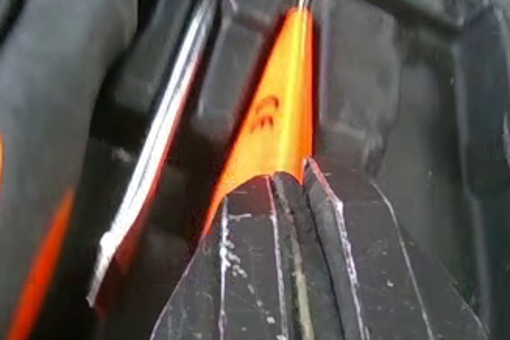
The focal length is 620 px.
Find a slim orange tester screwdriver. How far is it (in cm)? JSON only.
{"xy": [270, 103], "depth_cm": 11.8}
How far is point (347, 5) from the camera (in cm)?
13.9
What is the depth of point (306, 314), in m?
0.06
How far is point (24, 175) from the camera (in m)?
0.09
